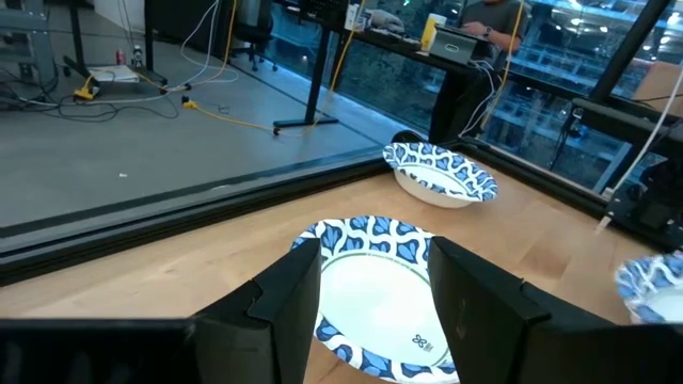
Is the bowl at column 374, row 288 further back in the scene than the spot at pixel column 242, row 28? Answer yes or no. No.
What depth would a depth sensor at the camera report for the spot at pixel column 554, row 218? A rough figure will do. 59 cm.
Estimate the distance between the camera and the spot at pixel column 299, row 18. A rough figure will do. 239 cm.
